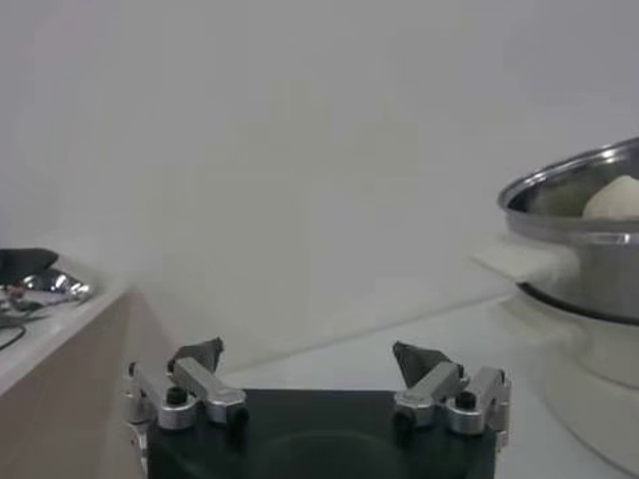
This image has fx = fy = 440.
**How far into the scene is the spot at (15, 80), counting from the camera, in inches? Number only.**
25.1

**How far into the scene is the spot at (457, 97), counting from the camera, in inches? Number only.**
26.0

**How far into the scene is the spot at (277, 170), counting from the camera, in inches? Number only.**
26.7

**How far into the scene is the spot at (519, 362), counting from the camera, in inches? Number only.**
21.8

